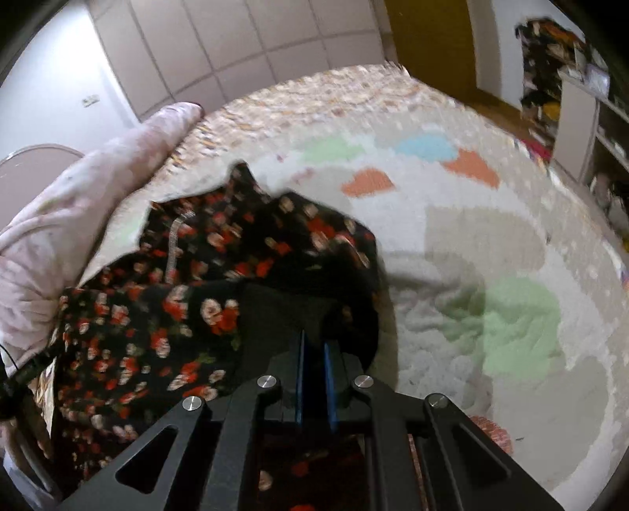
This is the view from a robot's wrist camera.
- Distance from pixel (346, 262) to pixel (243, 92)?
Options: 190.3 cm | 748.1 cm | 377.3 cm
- 190.3 cm
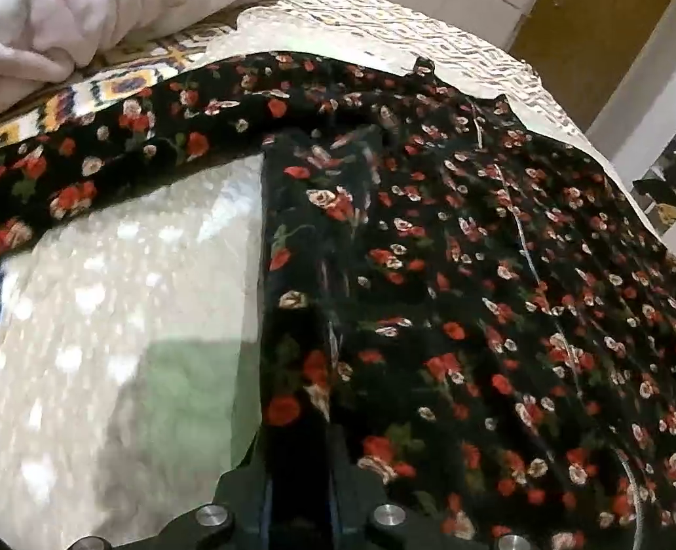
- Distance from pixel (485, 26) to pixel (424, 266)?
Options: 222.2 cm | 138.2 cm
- 222.2 cm
